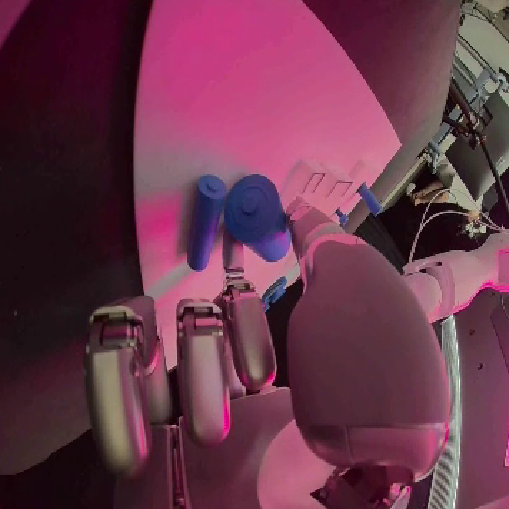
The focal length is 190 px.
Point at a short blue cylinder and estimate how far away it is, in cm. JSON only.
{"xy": [210, 193], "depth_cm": 8.0}
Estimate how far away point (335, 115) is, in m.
0.114
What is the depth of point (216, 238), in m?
0.132
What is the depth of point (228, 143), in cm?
8.1
